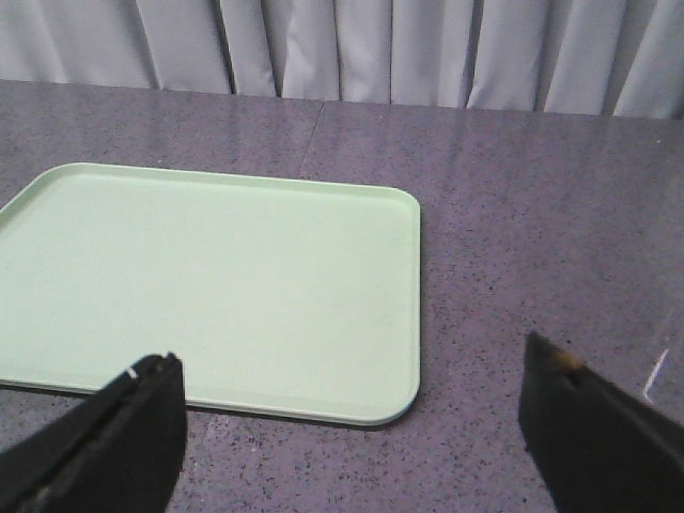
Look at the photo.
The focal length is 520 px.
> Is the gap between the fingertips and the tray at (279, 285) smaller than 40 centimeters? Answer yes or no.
yes
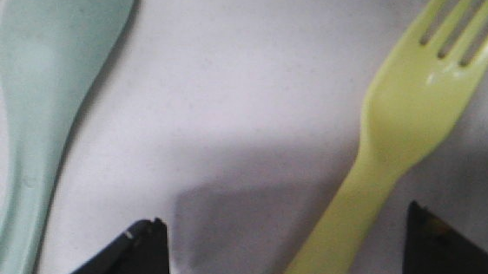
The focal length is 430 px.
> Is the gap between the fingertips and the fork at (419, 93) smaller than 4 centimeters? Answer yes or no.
no
